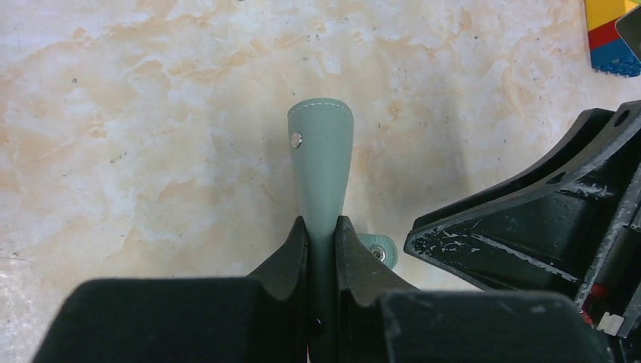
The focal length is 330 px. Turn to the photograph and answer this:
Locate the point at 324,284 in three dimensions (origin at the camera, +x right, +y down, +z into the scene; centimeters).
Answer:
(0.0, 3.4, 10.8)

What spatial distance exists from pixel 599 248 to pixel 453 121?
14.4 cm

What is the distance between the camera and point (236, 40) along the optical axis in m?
0.200

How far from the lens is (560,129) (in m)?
0.302

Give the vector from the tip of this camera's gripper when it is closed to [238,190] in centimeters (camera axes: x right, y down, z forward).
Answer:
(-5.1, -1.4, 4.2)

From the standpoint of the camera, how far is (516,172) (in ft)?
0.903

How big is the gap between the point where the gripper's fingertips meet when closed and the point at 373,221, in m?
0.080

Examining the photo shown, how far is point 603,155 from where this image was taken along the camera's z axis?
12.8 cm

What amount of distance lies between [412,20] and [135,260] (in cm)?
24.9

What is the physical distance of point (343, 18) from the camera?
229 millimetres

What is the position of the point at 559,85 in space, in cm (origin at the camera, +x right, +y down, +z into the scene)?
(22.4, -9.2, 30.9)

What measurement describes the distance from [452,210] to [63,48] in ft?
0.757

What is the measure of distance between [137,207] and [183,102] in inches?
2.49

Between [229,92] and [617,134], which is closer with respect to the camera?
[617,134]

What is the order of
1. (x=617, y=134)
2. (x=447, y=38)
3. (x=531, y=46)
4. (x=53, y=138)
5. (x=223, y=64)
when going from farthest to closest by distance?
(x=531, y=46) → (x=447, y=38) → (x=223, y=64) → (x=53, y=138) → (x=617, y=134)

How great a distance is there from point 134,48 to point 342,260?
0.170 meters

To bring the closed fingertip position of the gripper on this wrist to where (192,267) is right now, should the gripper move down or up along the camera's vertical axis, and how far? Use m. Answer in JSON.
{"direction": "down", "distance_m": 0.028}

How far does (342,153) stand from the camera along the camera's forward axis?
0.435 feet

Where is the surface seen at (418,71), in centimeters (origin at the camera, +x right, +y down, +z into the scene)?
(7.1, -8.4, 24.9)

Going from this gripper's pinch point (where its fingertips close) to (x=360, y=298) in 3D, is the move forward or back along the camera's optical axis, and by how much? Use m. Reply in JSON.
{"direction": "back", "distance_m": 0.087}

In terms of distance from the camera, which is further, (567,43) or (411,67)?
(567,43)

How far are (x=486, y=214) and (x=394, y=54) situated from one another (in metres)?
0.140

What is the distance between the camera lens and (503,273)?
16.2 cm

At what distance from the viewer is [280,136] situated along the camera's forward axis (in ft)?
0.670

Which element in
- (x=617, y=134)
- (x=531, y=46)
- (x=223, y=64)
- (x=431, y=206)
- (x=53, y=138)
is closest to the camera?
(x=617, y=134)

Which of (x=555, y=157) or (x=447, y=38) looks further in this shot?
(x=447, y=38)

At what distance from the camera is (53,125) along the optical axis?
6.38 inches
